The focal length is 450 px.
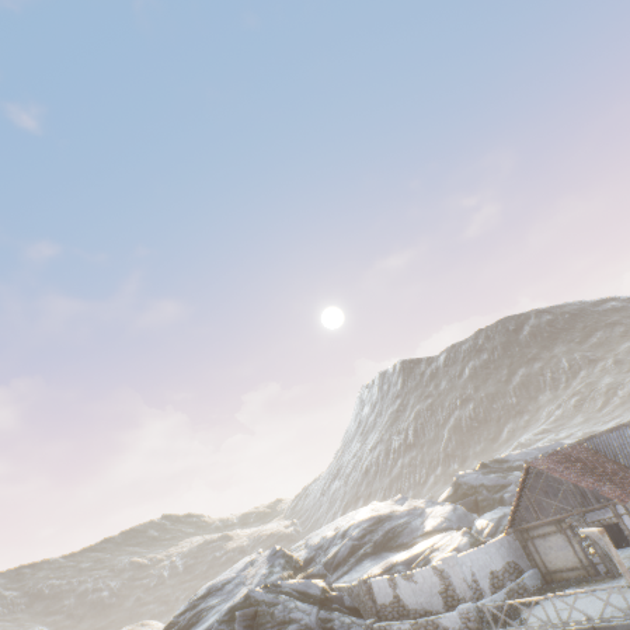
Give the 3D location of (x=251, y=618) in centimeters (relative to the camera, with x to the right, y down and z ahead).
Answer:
(-384, 1819, 2507)

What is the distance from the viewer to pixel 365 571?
3068 cm

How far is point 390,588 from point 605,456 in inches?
578

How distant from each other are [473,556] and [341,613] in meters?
8.87

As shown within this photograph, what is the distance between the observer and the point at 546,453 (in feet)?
83.5

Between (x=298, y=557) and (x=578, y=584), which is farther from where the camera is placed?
(x=298, y=557)

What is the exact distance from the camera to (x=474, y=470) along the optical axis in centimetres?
4498

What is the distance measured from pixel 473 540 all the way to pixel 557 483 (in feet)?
26.7

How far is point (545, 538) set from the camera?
23.6 meters

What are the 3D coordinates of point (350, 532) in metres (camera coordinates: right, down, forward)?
(2.82, 18.93, 37.50)

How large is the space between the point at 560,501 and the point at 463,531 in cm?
808

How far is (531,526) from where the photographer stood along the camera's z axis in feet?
78.9

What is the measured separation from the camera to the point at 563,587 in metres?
22.2

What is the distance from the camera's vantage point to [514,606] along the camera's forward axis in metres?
21.5

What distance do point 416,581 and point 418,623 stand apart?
1.91m

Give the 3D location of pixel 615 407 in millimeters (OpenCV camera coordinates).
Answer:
(49152, 16127, 78221)

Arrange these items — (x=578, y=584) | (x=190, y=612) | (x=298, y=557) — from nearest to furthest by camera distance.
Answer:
1. (x=578, y=584)
2. (x=190, y=612)
3. (x=298, y=557)

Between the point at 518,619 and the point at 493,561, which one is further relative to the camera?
the point at 493,561

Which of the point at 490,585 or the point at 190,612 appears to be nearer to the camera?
the point at 490,585

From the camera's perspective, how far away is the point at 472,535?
95.3 feet

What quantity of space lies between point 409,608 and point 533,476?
9.59 metres

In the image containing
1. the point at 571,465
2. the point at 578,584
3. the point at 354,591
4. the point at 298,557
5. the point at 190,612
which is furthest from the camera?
the point at 298,557

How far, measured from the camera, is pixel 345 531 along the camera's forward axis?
3775cm
